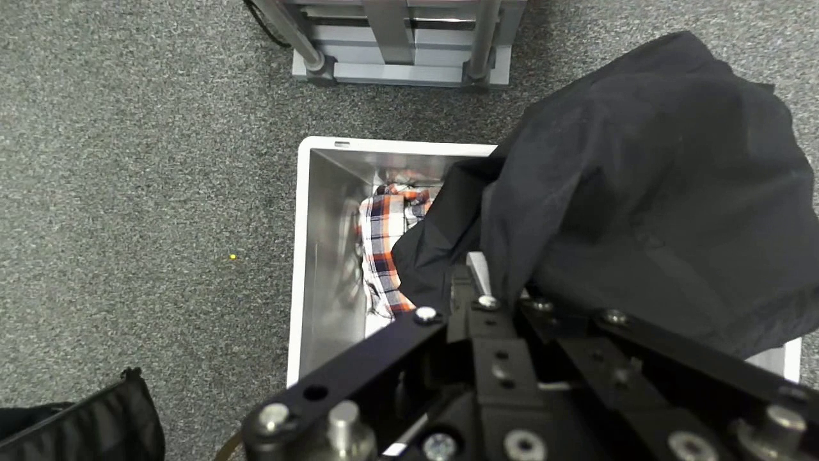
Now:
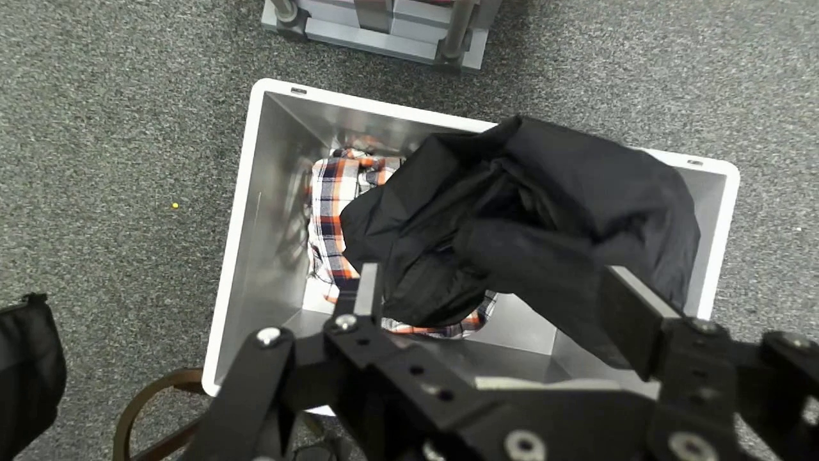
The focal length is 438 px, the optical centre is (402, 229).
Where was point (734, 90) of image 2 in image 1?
[783, 62]
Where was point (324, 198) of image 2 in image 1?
[374, 237]
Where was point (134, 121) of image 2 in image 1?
[188, 183]
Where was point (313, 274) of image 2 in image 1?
[372, 310]
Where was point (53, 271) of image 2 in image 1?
[131, 331]
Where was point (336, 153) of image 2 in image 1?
[380, 190]
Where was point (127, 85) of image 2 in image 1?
[178, 151]
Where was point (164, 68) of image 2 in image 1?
[209, 130]
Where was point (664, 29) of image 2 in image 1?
[695, 12]
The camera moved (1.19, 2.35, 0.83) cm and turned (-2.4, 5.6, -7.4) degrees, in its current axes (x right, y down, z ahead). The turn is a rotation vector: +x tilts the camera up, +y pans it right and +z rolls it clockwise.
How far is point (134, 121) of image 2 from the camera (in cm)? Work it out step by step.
Same point in image 1: (188, 183)
Lens distortion: small
Without the rotation = (188, 183) rotated by (2.4, -5.6, 7.4) degrees = (140, 130)
Disparity in y = 130 − 121 = 9 px, too small to triangulate
Estimated depth ≈ 127.3 cm
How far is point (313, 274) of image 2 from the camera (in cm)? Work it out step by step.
Same point in image 1: (372, 310)
Lens distortion: small
Without the rotation = (372, 310) rotated by (2.4, -5.6, 7.4) degrees = (320, 285)
Disparity in y = 285 − 274 = 11 px
Pixels from centre = 285 − 229 = 56 px
Depth = (focal length × move down − pixels from centre × move ahead) ÷ disparity = (438 × 2.35 − 56 × 0.83) ÷ 11 = (1029.3 − 46.48) ÷ 11 = 982.82 ÷ 11 = 89.3 cm
